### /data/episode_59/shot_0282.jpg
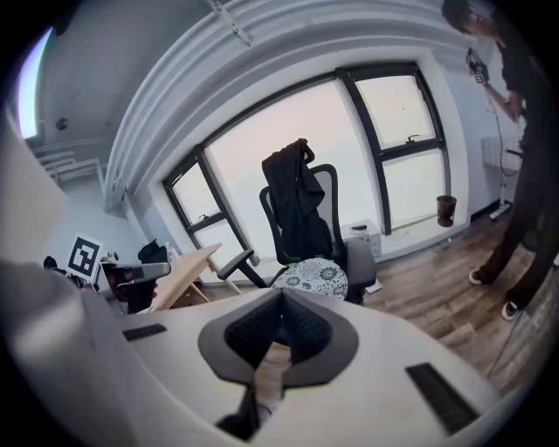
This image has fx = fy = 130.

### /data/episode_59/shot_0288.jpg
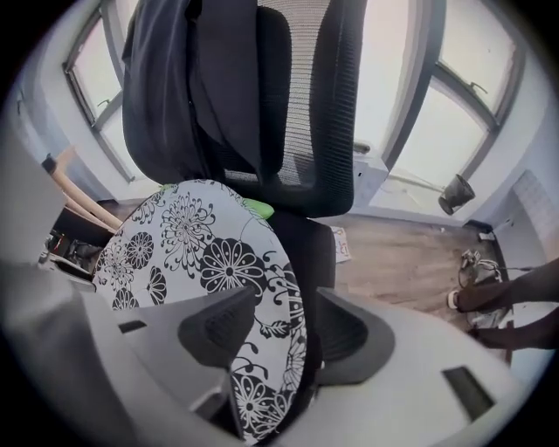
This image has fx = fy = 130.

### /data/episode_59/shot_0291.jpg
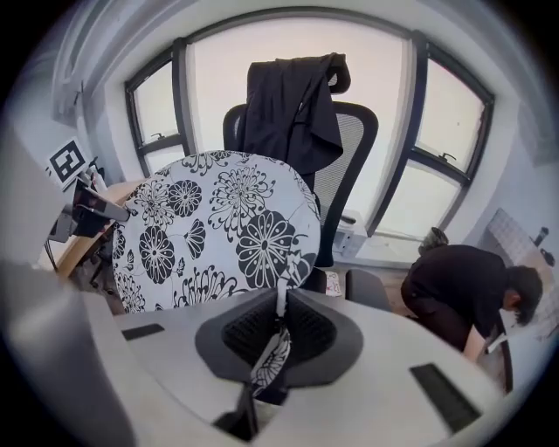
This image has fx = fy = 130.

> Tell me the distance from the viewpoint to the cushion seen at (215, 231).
Relative to the camera, the cushion seen at (215, 231) sits at a depth of 0.16 metres.
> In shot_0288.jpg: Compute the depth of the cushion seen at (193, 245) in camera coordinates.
From the look of it, the cushion seen at (193, 245) is 0.16 metres from the camera.
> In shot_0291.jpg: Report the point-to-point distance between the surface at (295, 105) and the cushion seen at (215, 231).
The cushion seen at (215, 231) lies at a distance from the surface at (295, 105) of about 0.40 metres.
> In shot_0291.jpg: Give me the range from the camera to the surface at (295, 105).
In camera coordinates, the surface at (295, 105) has a depth of 0.30 metres.
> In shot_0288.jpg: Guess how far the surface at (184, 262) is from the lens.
The distance between the lens and the surface at (184, 262) is 0.15 metres.
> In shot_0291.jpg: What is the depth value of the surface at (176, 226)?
The photo places the surface at (176, 226) at a depth of 0.18 metres.
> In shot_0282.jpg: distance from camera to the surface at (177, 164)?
The surface at (177, 164) lies at roughly 1.44 metres from the camera.
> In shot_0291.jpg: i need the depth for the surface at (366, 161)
The camera sees the surface at (366, 161) at a depth of 0.77 metres.
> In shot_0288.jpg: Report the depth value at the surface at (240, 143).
The surface at (240, 143) is at a depth of 0.11 metres.
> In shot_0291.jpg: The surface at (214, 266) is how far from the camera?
The distance between the lens and the surface at (214, 266) is 0.15 metres.
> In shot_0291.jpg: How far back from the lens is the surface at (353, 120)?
The depth of the surface at (353, 120) is 0.29 metres.
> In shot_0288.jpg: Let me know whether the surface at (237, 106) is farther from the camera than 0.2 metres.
No.
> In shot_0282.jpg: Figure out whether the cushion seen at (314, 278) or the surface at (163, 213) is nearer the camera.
Of the surface at (163, 213) and the cushion seen at (314, 278), nearest the camera position is the cushion seen at (314, 278).
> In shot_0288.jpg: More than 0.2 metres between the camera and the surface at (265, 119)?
No.
